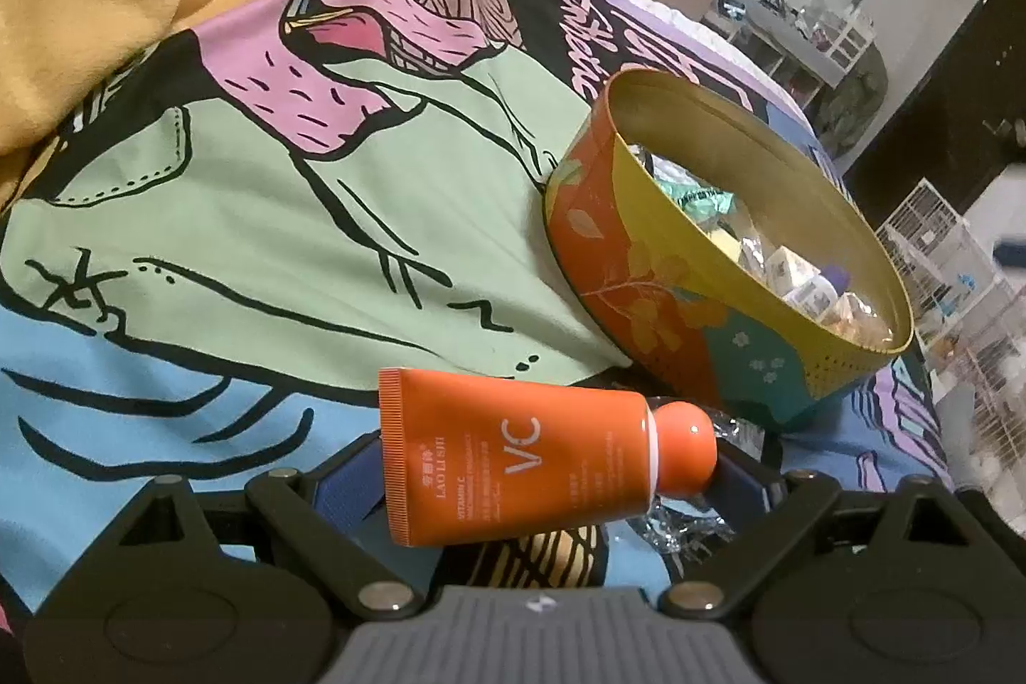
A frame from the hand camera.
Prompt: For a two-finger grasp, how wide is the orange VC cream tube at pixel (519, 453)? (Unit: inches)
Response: 1.4 in

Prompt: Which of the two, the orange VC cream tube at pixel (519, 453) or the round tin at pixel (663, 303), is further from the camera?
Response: The round tin

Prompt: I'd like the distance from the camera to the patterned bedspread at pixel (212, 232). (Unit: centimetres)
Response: 20.0 cm

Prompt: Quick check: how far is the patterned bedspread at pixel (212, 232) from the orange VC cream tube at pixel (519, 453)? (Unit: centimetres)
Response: 17.6 cm

